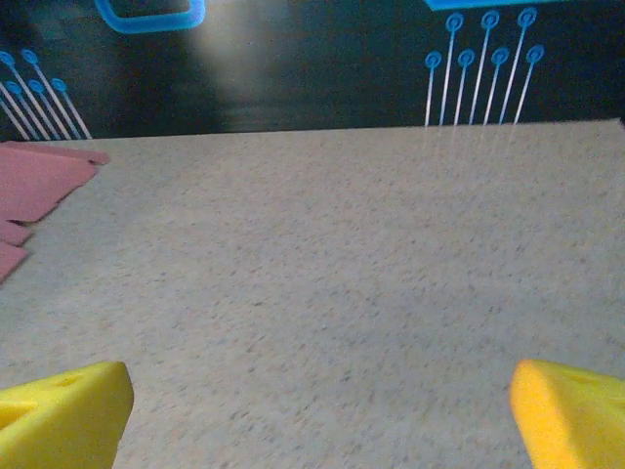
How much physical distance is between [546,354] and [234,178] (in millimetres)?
367

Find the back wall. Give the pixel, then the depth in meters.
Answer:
[293, 78], 0.480 meters

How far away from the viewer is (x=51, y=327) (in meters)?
0.35

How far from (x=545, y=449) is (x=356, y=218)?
32.4cm

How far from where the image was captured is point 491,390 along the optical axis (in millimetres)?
267

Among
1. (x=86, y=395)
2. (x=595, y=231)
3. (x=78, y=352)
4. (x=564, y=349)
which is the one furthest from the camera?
(x=595, y=231)

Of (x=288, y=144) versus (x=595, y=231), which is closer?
(x=595, y=231)

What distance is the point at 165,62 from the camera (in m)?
0.48

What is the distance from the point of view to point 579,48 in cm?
41.4

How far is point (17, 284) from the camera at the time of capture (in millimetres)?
390

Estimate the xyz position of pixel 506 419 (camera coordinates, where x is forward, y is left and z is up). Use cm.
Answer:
(25.3, -12.9, -12.1)

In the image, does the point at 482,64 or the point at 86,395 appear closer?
the point at 86,395

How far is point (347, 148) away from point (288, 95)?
0.10m

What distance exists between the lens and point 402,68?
0.45 m

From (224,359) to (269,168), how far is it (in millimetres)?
250

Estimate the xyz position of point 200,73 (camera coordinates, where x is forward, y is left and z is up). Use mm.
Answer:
(490, 146, 212)

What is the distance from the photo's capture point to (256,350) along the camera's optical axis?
0.31m

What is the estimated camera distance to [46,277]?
0.39 m
